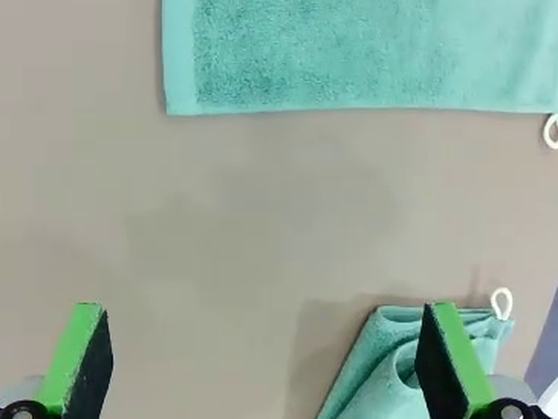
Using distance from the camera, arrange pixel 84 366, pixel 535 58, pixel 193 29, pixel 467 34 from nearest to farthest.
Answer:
1. pixel 84 366
2. pixel 193 29
3. pixel 467 34
4. pixel 535 58

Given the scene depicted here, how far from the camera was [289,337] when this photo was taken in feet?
1.278

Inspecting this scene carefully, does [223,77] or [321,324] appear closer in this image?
[223,77]

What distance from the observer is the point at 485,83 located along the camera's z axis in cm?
37.3

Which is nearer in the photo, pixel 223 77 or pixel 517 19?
pixel 223 77

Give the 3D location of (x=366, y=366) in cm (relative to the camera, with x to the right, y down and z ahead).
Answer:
(6.8, 12.1, 41.2)

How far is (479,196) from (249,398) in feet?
0.764

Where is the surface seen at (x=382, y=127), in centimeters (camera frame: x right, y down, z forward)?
(6.8, -5.2, 35.1)

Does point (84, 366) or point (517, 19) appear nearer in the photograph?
point (84, 366)

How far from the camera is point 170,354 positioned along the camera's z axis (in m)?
0.354

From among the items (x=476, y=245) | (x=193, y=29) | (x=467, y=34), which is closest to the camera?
(x=193, y=29)

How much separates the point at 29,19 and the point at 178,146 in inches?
4.17

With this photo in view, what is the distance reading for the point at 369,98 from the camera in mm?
337

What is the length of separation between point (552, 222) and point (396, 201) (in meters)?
0.198

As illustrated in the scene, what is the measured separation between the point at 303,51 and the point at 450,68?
4.44 inches

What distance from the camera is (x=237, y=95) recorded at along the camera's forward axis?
0.988 feet

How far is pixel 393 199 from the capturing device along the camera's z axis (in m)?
0.378

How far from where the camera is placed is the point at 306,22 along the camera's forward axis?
0.988 ft

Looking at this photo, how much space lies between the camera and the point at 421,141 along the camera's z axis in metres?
0.369

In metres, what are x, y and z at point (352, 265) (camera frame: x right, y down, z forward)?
(0.052, 0.039, 0.386)

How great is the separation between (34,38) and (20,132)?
0.049m

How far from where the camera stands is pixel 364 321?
415mm

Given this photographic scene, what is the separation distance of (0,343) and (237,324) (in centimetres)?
15.5
